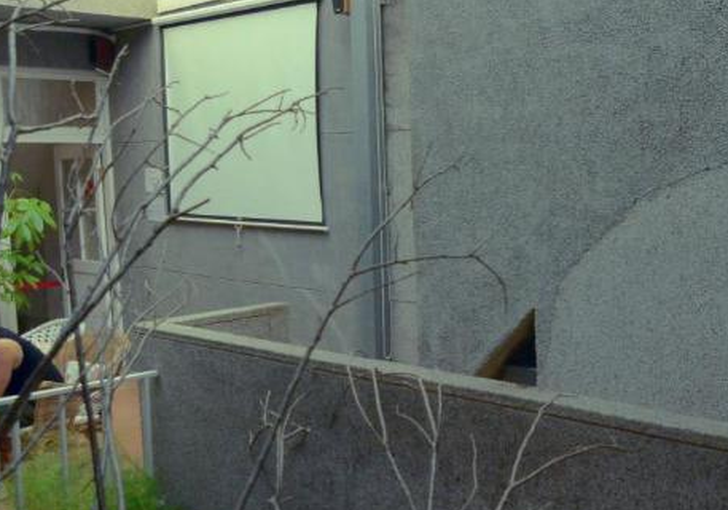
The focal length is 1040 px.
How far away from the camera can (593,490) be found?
12.7 feet

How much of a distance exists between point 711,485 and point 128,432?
14.0 ft

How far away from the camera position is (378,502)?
185 inches

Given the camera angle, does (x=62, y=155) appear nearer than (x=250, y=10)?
No

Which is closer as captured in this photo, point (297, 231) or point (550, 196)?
point (550, 196)

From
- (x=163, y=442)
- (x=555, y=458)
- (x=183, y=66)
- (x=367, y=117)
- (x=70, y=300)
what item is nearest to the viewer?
(x=70, y=300)

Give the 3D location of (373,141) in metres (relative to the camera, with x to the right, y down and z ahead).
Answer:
(0.06, -0.81, 7.42)

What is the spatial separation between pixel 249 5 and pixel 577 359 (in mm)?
4693

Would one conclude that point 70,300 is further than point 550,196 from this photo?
No

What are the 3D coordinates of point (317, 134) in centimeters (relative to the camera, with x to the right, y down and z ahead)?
(-36, -93, 801)

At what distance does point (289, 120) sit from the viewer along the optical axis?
8.24m

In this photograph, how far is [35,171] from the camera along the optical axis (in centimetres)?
1101

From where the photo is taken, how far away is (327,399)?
4.88 meters

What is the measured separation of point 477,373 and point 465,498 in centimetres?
172

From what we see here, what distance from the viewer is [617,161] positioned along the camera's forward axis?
16.9ft

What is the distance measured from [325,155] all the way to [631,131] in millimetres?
3380

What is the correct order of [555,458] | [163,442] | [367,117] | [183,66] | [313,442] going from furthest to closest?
[183,66] → [367,117] → [163,442] → [313,442] → [555,458]

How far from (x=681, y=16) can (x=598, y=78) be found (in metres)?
0.53

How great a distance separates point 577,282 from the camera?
5372mm

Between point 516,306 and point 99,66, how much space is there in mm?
6249

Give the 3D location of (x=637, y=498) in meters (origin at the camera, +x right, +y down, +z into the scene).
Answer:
(0.98, 0.88, 3.73)

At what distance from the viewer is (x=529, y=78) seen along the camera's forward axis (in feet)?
18.2

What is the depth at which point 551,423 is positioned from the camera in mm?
3950
